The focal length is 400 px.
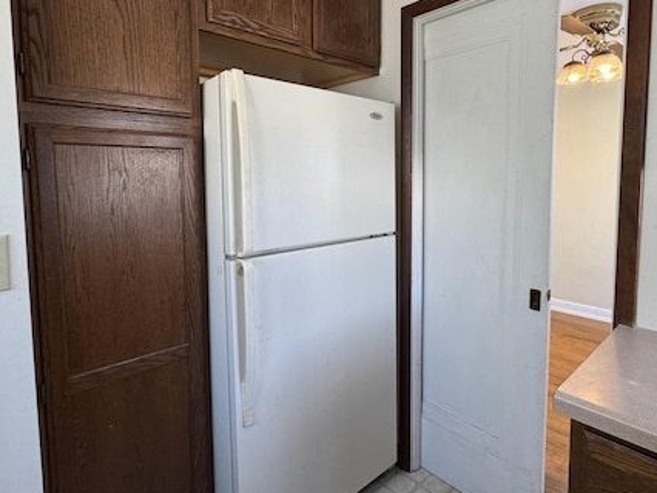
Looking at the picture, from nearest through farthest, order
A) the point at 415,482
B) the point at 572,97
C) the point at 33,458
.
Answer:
the point at 33,458
the point at 415,482
the point at 572,97

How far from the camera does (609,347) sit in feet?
3.57

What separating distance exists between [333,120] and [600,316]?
11.8 feet

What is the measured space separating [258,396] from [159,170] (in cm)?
80

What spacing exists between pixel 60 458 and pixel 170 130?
99 cm

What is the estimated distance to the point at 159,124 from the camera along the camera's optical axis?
1264 mm

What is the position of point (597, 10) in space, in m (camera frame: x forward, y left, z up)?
(2.36, -1.76, 1.54)

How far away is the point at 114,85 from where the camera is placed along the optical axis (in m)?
1.16

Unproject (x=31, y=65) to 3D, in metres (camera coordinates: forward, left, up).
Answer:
(1.03, 0.75, 0.46)

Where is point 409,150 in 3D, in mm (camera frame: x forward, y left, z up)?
(1769, -373, 444)

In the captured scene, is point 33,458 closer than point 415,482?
Yes

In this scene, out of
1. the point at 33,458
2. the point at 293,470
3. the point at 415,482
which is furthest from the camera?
the point at 415,482

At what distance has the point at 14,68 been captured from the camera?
3.25 feet

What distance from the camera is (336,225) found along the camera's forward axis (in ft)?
5.08

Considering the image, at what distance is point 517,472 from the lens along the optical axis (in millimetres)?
1643

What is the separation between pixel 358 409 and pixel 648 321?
3.63 ft

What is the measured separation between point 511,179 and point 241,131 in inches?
40.0

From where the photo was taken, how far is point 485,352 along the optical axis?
170 centimetres

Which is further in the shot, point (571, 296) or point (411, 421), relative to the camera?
point (571, 296)

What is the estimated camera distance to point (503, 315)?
1.61 meters

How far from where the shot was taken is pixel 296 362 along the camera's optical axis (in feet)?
4.92

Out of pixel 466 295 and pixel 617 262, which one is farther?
pixel 466 295

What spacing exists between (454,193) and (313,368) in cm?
92
